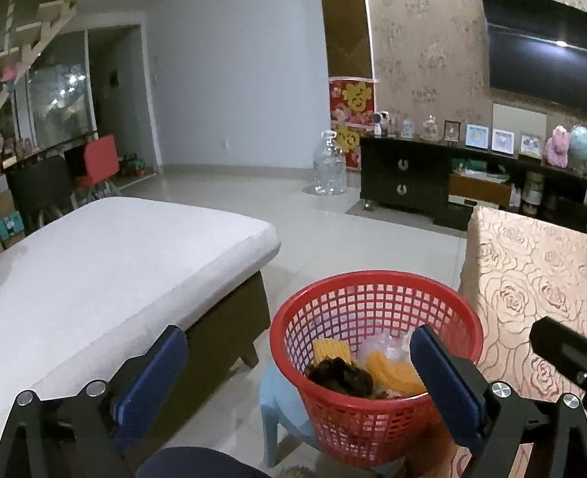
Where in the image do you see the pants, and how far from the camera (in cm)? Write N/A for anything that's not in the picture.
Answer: N/A
Find the white-cushioned bed and give the pixel. Write N/A for anything that's not in the picture.
Answer: column 76, row 286
Between the point at column 484, row 348 and the small pale blue stool, which is nearer the lens? Write N/A for anything that's not in the picture.
Answer: the point at column 484, row 348
